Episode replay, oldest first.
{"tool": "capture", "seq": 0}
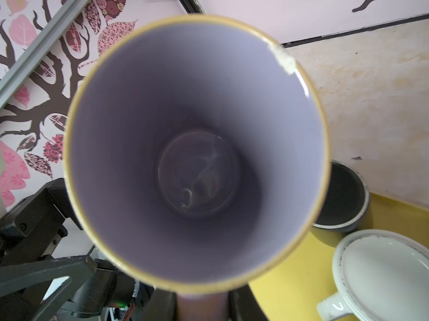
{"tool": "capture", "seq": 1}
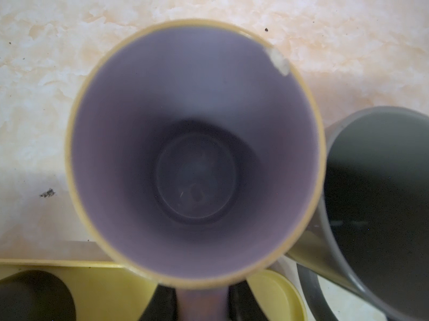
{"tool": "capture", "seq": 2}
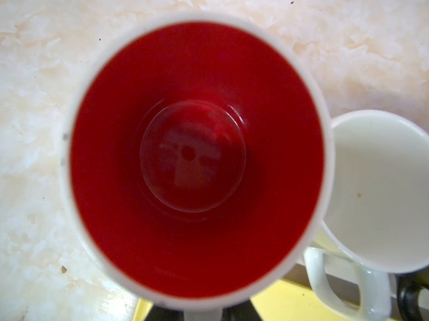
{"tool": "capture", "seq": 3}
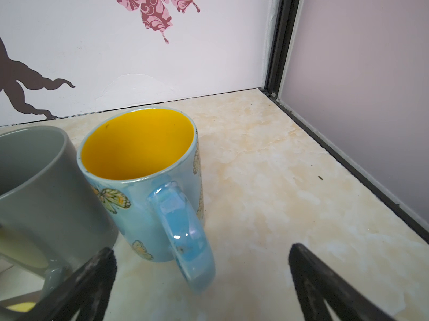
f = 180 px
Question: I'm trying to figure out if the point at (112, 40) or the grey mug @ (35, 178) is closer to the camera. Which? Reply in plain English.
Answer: The grey mug @ (35, 178), by the look of it.

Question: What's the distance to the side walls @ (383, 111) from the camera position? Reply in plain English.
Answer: That's 0.278 m.

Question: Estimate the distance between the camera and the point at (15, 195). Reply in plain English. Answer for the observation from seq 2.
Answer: Depth: 0.172 m.

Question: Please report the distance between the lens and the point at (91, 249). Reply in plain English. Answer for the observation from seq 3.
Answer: Somewhere near 0.159 m.

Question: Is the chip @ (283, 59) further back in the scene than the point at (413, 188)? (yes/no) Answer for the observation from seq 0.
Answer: No

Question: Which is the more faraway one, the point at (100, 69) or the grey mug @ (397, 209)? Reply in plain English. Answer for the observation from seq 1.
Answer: the grey mug @ (397, 209)

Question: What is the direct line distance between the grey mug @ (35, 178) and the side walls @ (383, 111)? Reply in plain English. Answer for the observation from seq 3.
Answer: Somewhere around 0.403 m.

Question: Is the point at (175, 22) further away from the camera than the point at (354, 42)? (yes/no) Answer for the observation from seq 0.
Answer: No

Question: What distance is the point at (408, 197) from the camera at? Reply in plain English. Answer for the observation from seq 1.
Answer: It's roughly 0.112 m from the lens.

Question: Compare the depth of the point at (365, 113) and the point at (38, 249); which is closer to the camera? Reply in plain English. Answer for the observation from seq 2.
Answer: The point at (365, 113) is nearer the lens.

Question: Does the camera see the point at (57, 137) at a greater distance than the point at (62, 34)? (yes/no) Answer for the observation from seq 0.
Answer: Yes

